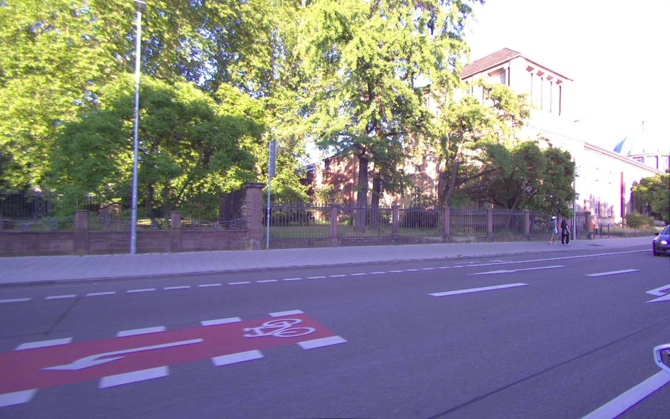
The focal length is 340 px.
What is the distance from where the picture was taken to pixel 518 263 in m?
11.9

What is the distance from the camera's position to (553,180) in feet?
77.3

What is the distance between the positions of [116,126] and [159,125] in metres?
1.46

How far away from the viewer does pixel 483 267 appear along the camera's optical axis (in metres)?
10.9

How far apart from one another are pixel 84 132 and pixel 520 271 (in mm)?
14648

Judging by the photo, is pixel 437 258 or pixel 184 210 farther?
pixel 184 210

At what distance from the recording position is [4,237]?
36.3 ft

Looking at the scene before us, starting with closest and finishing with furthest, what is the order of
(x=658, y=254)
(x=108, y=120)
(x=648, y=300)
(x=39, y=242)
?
(x=648, y=300)
(x=39, y=242)
(x=108, y=120)
(x=658, y=254)

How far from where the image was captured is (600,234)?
2807 cm

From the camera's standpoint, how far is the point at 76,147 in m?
11.6

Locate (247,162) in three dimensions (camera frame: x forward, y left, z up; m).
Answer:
(15.07, 3.94, 2.09)

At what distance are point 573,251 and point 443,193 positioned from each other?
9395mm

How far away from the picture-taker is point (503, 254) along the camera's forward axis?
15.9 m

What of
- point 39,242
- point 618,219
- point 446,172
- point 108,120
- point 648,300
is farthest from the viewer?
point 618,219

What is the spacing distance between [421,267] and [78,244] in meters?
11.7

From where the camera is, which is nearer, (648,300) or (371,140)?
(648,300)

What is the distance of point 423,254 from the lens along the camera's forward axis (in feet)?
45.9

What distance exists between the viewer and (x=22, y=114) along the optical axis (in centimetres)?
2025

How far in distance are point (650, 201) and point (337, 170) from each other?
43857 millimetres

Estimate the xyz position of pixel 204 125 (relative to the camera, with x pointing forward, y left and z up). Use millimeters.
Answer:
(13873, 5361, 3350)

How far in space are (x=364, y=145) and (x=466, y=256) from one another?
7.45 m

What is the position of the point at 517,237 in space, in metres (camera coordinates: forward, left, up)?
(22.80, -11.95, -1.64)

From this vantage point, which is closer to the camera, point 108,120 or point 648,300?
point 648,300
